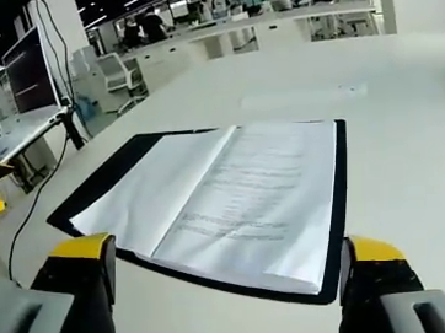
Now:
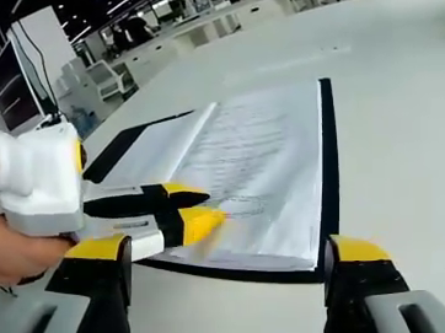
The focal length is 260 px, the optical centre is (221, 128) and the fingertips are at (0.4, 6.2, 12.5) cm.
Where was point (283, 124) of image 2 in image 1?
[301, 161]
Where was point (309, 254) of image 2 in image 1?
[316, 280]
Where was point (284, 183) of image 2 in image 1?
[298, 216]
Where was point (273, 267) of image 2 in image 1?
[285, 287]
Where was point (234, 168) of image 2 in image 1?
[252, 194]
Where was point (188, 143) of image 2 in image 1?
[209, 162]
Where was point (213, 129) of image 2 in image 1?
[233, 152]
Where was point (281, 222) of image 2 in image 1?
[294, 250]
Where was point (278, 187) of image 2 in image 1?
[293, 219]
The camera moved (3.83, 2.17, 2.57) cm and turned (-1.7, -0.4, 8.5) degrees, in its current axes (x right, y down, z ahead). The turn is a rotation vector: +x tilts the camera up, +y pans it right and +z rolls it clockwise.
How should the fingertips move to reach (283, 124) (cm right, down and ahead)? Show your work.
Same point in image 1: (301, 161)
Lens distortion: too large to triangulate
Depth by eye ≈ 32.0 cm
Right of the camera = (x − centre x) × depth / focal length = (283 − 221) × 32.0 / 260 = 7.6 cm
Down from the camera = (y − centre y) × depth / focal length = (124 − 128) × 32.0 / 260 = -0.5 cm
Offset = (right, down, depth) − fingertips = (7.6, -0.5, 32.0) − (0.4, 6.2, 12.5) = (7.2, -6.7, 19.5) cm
Would closing now pinch that exact spot? no
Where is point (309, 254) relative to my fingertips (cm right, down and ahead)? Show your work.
Same point in image 1: (316, 280)
Lens distortion: too large to triangulate
Depth by eye ≈ 15.9 cm
Right of the camera ≈ 6.1 cm
Down from the camera ≈ 8.9 cm
Offset = (right, down, depth) − fingertips = (6.1, 8.9, 15.9) − (0.4, 6.2, 12.5) = (5.7, 2.7, 3.4) cm
Would closing now pinch that exact spot? no
